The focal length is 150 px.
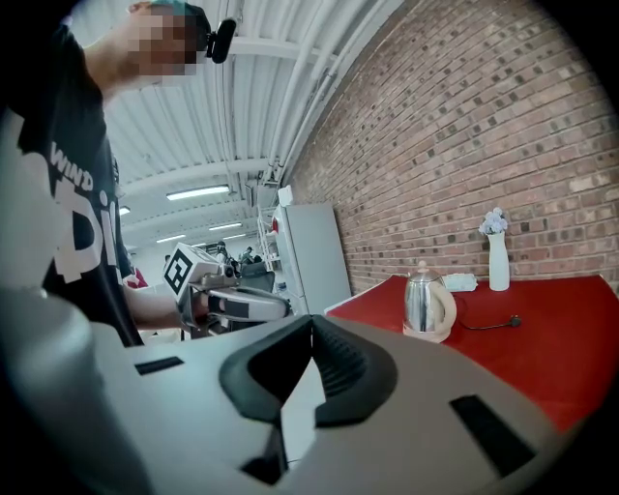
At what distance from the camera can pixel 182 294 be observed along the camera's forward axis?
0.156 metres

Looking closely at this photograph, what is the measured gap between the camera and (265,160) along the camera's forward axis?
2.504 metres

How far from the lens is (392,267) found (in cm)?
102.0

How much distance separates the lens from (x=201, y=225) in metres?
3.684

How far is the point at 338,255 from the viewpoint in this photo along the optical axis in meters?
1.464

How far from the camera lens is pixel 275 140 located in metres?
1.746

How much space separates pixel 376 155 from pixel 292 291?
141.1cm

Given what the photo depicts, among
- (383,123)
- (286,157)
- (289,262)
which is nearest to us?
(383,123)

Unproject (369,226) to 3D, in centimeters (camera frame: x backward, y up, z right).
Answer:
(-116.9, 13.4, 48.7)

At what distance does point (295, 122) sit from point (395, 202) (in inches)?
60.59

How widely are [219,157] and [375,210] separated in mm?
2655

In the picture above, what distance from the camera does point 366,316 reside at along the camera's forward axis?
22.96 inches

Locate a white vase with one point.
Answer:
(499, 260)

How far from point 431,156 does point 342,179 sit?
0.848 meters

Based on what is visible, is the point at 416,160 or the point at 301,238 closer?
the point at 416,160

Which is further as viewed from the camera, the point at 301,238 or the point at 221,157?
the point at 221,157

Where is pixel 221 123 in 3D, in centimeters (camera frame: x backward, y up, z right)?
(-138.3, 155.1, -118.0)

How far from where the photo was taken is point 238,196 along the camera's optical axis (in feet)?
11.542
